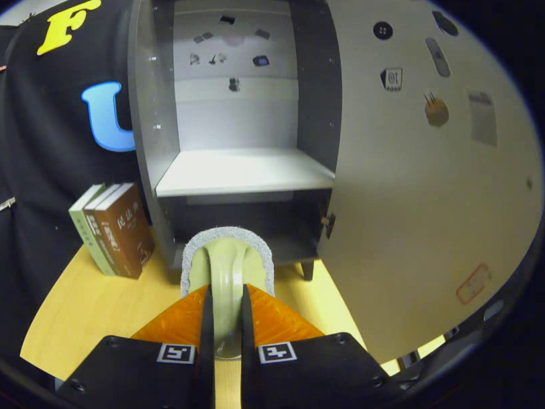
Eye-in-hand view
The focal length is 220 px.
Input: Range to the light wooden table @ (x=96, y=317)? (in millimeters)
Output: 341 mm
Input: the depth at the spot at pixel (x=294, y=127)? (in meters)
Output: 0.607 m
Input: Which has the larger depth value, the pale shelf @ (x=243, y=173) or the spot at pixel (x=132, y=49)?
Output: the pale shelf @ (x=243, y=173)
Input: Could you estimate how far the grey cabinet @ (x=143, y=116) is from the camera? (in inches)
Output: 10.9 in
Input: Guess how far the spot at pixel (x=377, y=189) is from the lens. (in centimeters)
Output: 29.2 cm
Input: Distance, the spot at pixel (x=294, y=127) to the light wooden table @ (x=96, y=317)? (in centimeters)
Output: 81.3 cm
